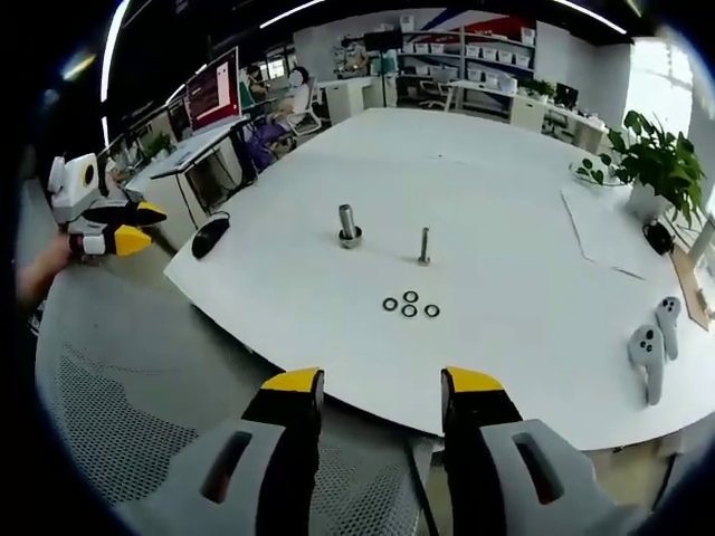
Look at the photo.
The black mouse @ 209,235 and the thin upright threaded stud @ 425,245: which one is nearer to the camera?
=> thin upright threaded stud
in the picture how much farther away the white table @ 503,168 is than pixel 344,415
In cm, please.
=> 30.0
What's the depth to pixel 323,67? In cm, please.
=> 411.6
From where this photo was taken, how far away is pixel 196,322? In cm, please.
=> 30.3
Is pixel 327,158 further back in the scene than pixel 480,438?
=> yep
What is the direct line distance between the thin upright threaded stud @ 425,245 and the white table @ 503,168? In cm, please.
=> 41.1
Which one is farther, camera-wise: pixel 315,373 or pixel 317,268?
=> pixel 317,268
